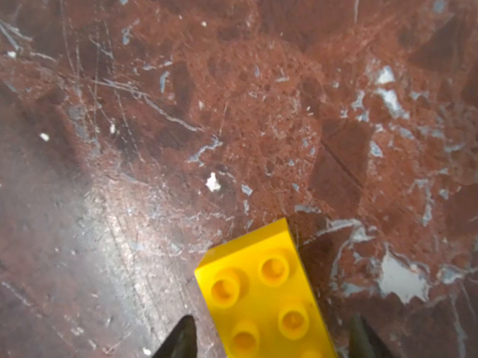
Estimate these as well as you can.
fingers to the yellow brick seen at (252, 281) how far 1.8 cm.
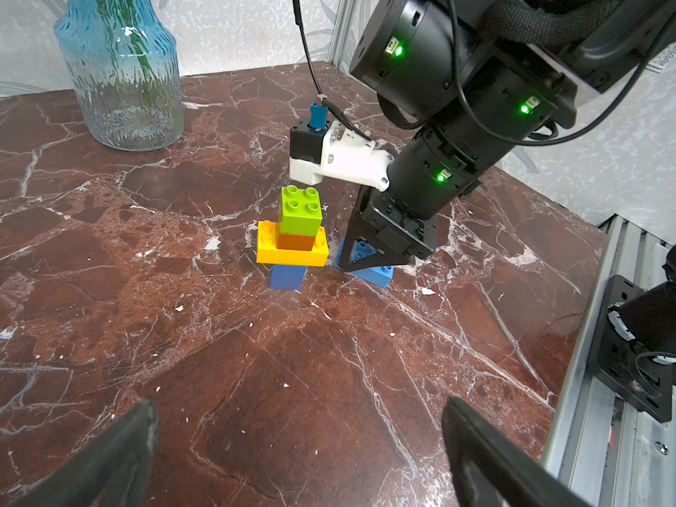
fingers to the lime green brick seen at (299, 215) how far 15.1 cm.
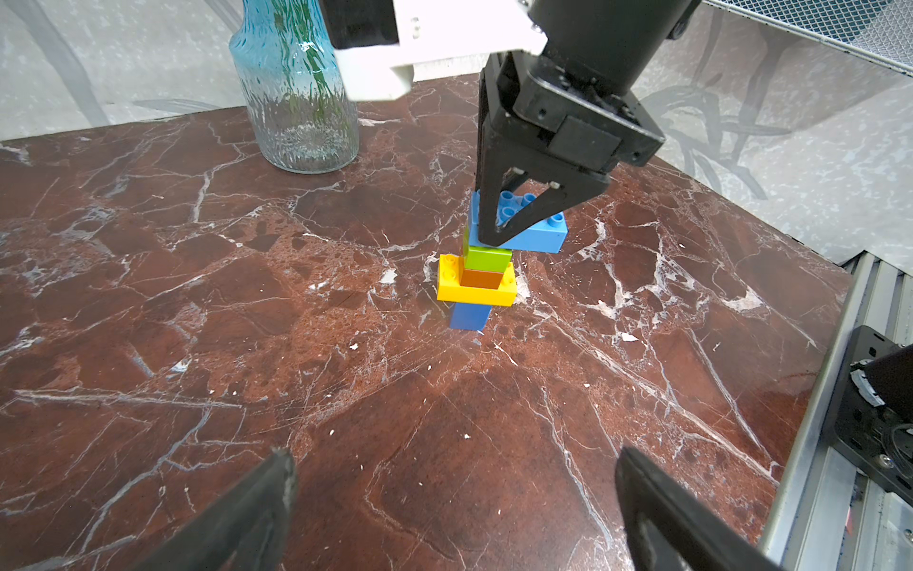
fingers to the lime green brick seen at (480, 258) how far 15.6 cm.
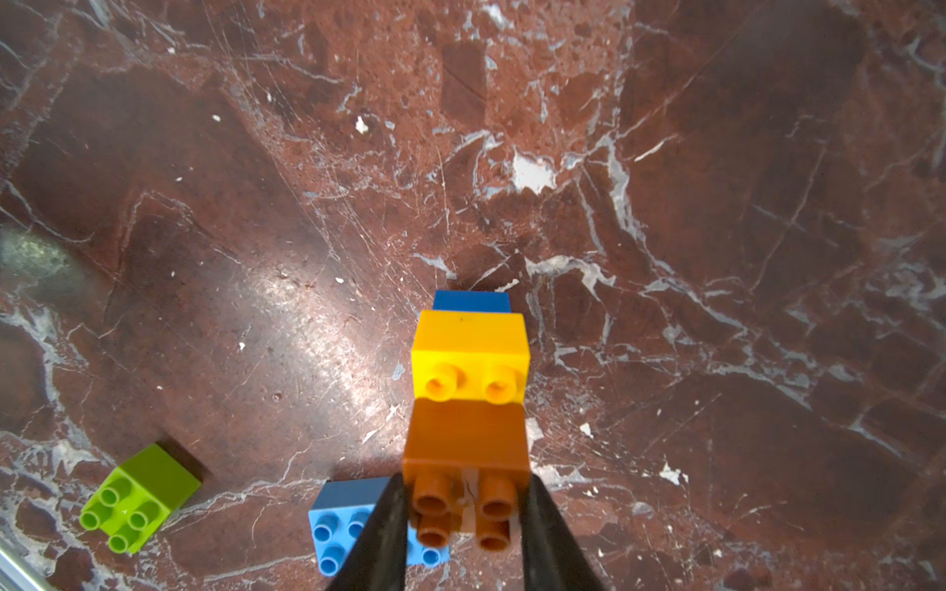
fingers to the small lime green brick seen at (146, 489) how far 16.5 cm.
